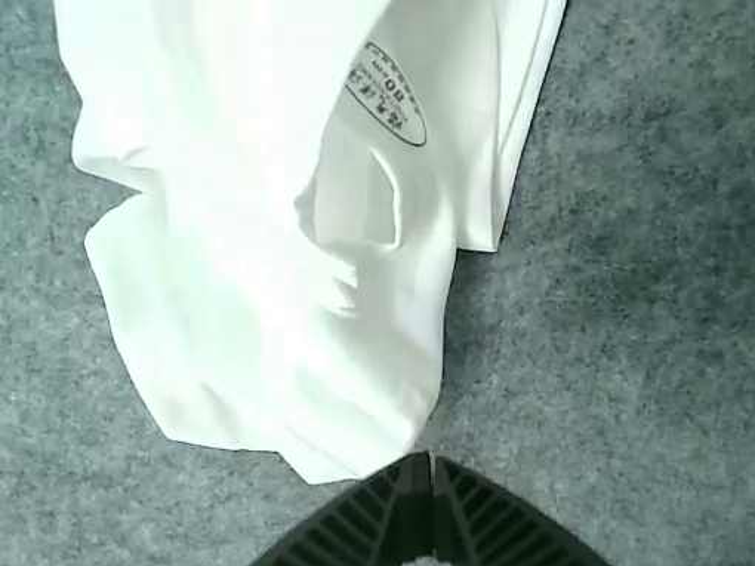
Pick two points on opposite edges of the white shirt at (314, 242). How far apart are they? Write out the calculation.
Actual span ≈ 10.5 cm
Edges: (86, 242), (498, 242)
Apparent span = 498 − 86 = 412 px
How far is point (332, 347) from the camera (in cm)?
15.7
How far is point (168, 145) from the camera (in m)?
0.146
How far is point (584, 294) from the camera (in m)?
0.197
